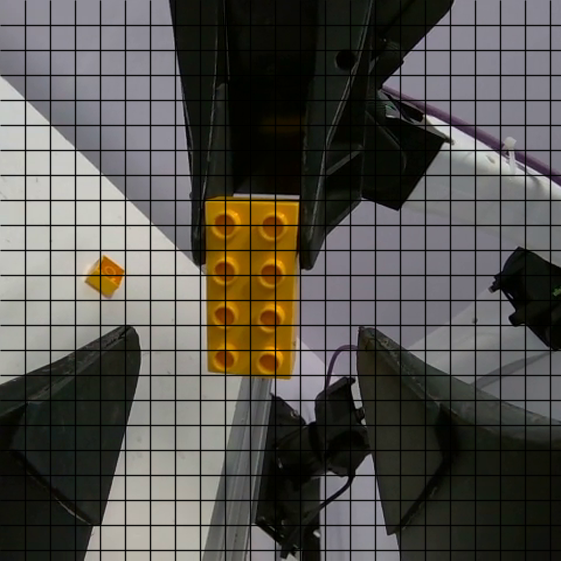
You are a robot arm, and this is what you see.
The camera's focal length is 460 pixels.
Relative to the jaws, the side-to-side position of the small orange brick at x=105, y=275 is 17.1 cm to the left.
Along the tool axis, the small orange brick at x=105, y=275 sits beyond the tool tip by 24.9 cm.
